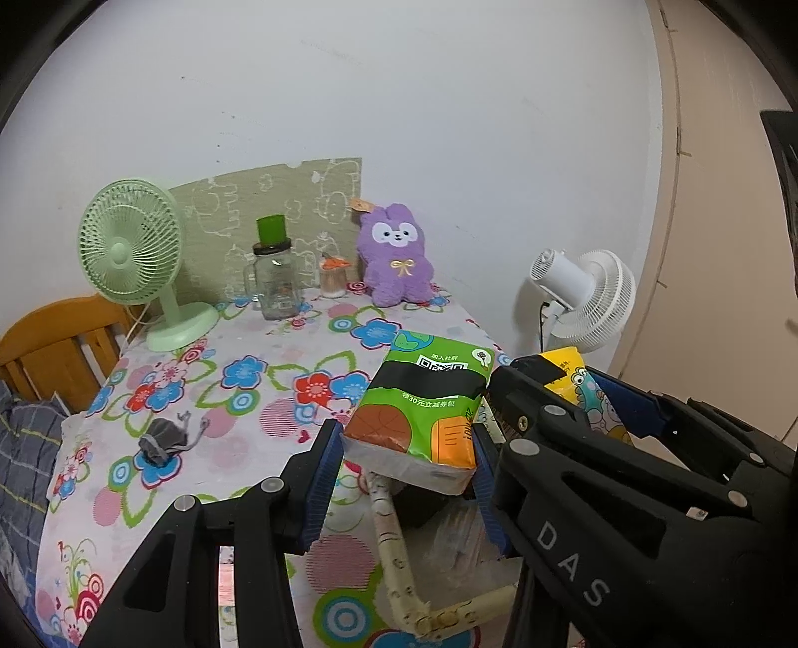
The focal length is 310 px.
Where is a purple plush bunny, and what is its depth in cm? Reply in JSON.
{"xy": [392, 239], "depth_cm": 56.0}
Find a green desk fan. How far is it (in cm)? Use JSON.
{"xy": [150, 257], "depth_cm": 33.2}
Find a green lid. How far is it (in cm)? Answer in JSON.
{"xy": [270, 226], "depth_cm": 45.7}
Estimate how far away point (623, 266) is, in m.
0.58
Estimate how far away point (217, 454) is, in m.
0.28
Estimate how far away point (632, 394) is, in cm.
10.4
